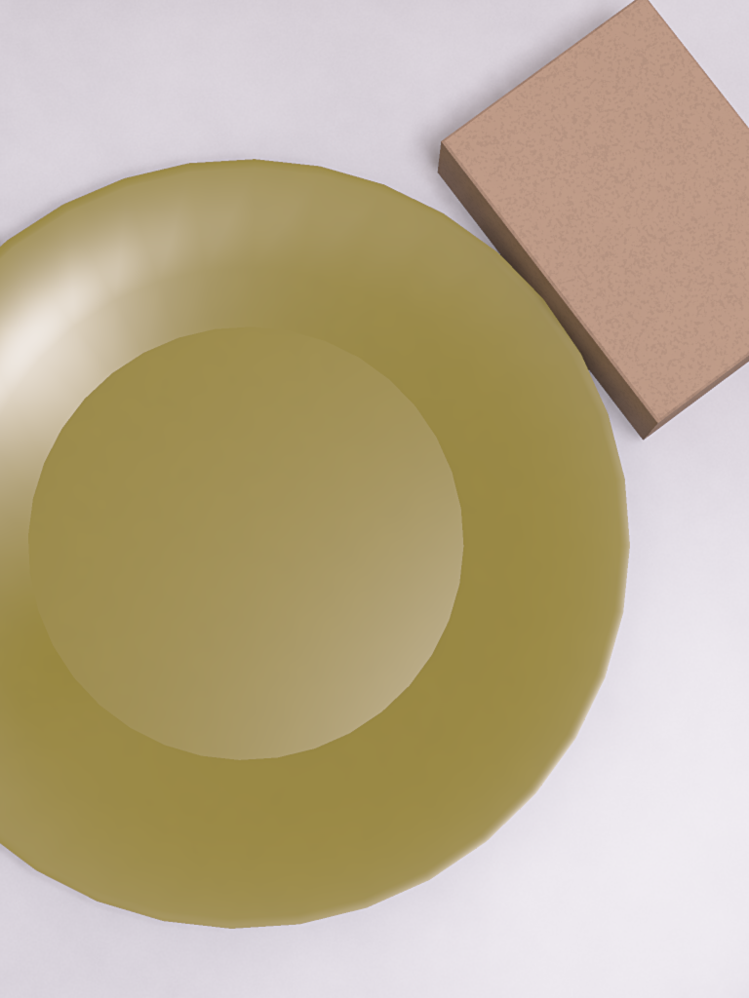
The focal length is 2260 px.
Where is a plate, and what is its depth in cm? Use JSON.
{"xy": [287, 543], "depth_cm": 71.1}
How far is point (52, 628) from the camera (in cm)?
70.8
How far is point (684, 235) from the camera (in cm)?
68.7
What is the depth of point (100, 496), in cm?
71.2
